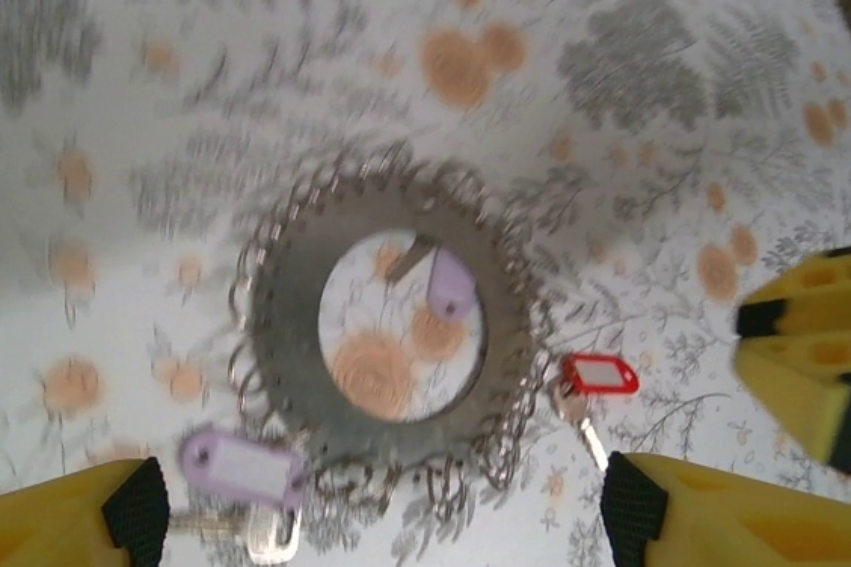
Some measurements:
Operator: From the camera's angle, does the lilac-tagged key @ (236, 469) head right if it's pushed away from the red tag @ (595, 373)?
Robot: no
Operator: If rows were numbered upward starting from the bottom edge, which of the red tag @ (595, 373) or the lilac-tagged key @ (236, 469) would be in a higher-numbered row?
Robot: the red tag
Operator: In this frame rotated by 180 degrees, is the lilac-tagged key @ (236, 469) to the right or left of the red tag @ (595, 373)?
Robot: right
